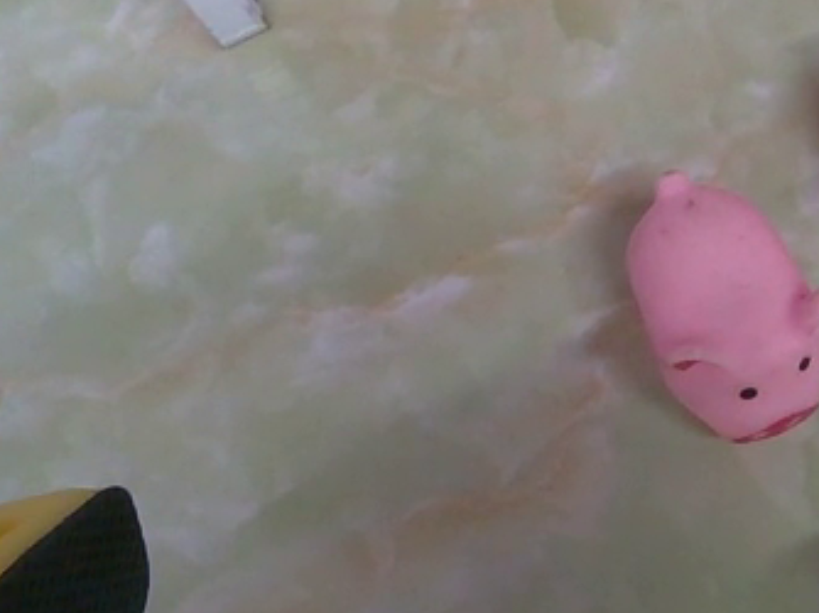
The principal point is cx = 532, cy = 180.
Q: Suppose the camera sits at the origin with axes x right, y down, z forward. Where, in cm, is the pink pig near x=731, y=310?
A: (3.5, 2.2, 16.7)
